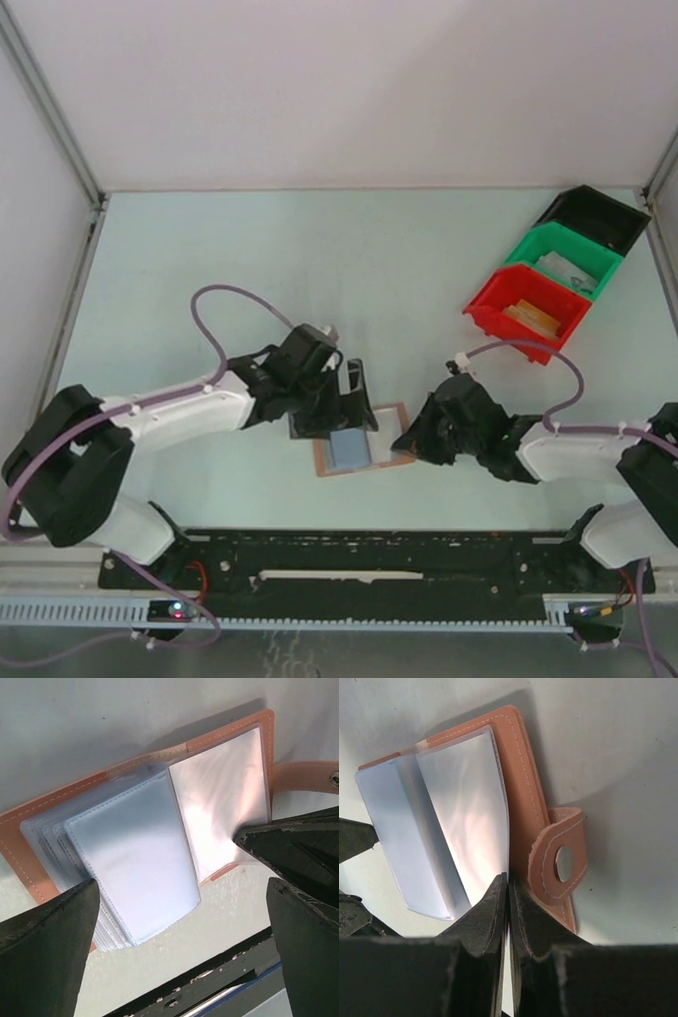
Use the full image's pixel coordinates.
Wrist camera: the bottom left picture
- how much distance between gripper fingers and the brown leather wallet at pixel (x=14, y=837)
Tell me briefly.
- My estimate: 8.1cm.
